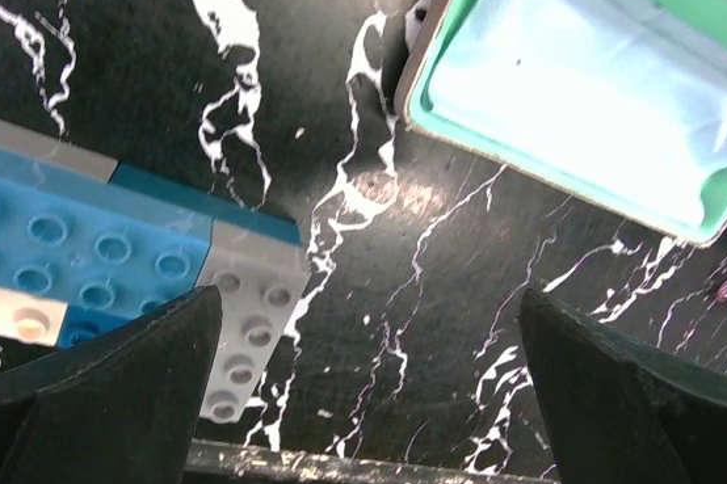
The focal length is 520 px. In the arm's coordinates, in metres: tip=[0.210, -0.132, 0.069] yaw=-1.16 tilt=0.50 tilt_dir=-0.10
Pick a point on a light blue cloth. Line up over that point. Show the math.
Light blue cloth: pixel (596, 93)
Going straight down, the gripper lands at: (333, 227)
Error right in the image ≈ 0.097 m
Error up in the image ≈ 0.049 m
Image right, in the arm's axes = (cos(yaw), sin(yaw)) = (cos(-1.16), sin(-1.16)) = (0.399, -0.917)
Image up, in the arm's axes = (-sin(yaw), cos(yaw)) = (0.917, 0.399)
Move = error right × image right + error up × image up = 0.097 × (0.399, -0.917) + 0.049 × (0.917, 0.399) = (0.084, -0.069) m
Goal = tip + move = (0.210, -0.132) + (0.084, -0.069) = (0.294, -0.201) m
Length of the move = √(0.084² + (-0.069)²) = 0.109 m
Lined up to begin with (within 0.02 m)? 0.109 ≥ 0.02, so no
